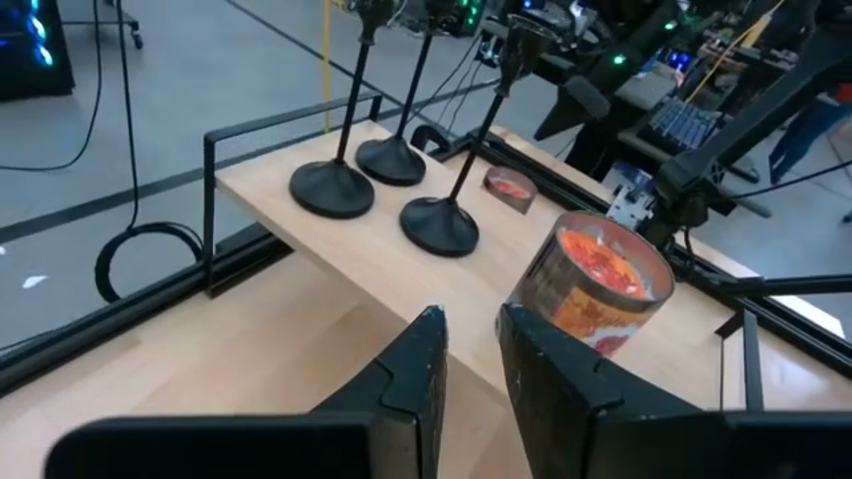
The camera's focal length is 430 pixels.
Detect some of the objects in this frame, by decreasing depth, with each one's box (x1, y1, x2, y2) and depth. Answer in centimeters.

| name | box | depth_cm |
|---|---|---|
| black candlestick holder | [355, 0, 454, 186] | 39.1 |
| black candlestick holder | [399, 15, 556, 258] | 34.3 |
| black candlestick holder | [289, 0, 394, 220] | 33.4 |
| cylindrical food container | [509, 212, 675, 357] | 23.8 |

